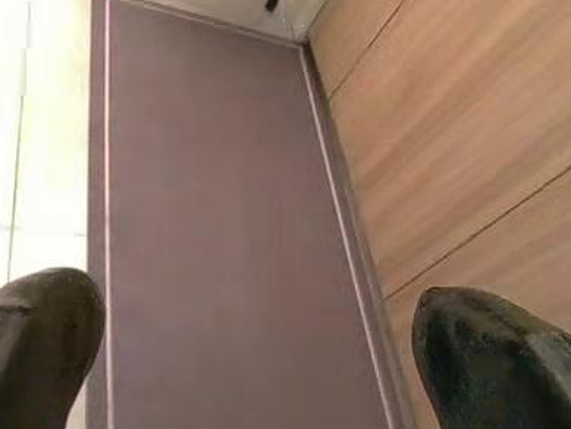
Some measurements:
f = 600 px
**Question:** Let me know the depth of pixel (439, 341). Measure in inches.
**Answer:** 3.7in

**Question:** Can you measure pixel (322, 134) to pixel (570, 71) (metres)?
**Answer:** 0.455m

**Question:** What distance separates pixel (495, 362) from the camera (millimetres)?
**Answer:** 79mm

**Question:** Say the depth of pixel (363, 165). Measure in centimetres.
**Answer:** 126.2cm

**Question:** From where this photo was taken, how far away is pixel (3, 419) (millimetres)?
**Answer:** 61mm

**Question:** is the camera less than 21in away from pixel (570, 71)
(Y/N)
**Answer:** N

